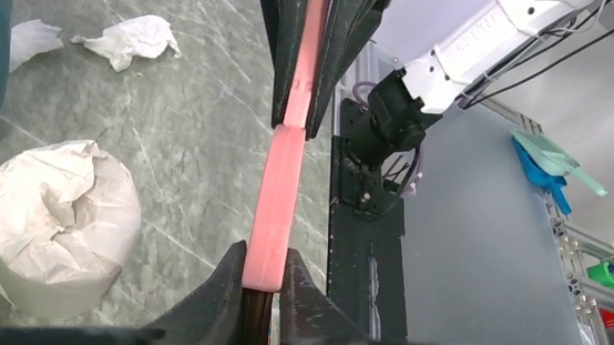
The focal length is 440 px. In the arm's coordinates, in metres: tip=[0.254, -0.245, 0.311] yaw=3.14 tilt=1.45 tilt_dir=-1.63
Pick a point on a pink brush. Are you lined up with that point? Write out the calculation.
Pink brush: pixel (267, 253)
Where the gripper would land if lowered straight down: (269, 257)
Gap right in the picture ≈ -0.008 m
Gap up in the picture ≈ -0.008 m
Picture right, in the arm's axes = (cos(yaw), sin(yaw)) = (cos(3.14), sin(3.14)) = (-1.000, 0.002)
Picture up, in the arm's axes = (-sin(yaw), cos(yaw)) = (-0.002, -1.000)
Move = gap right * picture right + gap up * picture up = -0.008 * (-1.000, 0.002) + (-0.008) * (-0.002, -1.000) = (0.008, 0.008) m
Target = tip + move = (0.254, -0.245) + (0.008, 0.008) = (0.262, -0.237) m
Distance to move = sqrt(0.008^2 + 0.008^2) = 0.011 m
Lined up (within 0.02 m)? 0.011 < 0.02, so yes
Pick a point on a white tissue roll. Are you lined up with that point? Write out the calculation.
White tissue roll: pixel (62, 205)
Where the gripper would land if lowered straight down: (269, 257)
Gap right in the picture ≈ -0.086 m
Gap up in the picture ≈ 0.099 m
Picture right, in the arm's axes = (cos(yaw), sin(yaw)) = (cos(3.14), sin(3.14)) = (-1.000, 0.002)
Picture up, in the arm's axes = (-sin(yaw), cos(yaw)) = (-0.002, -1.000)
Move = gap right * picture right + gap up * picture up = -0.086 * (-1.000, 0.002) + 0.099 * (-0.002, -1.000) = (0.086, -0.099) m
Target = tip + move = (0.254, -0.245) + (0.086, -0.099) = (0.340, -0.344) m
Distance to move = sqrt(0.086^2 + (-0.099)^2) = 0.131 m
Lined up (within 0.02 m)? 0.131 >= 0.02, so no
